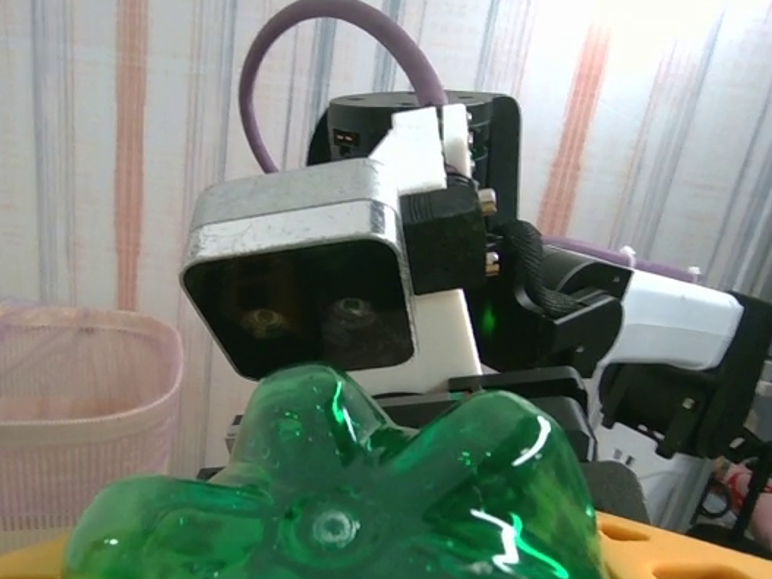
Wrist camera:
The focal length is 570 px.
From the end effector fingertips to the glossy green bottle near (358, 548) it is 3.6 centimeters.
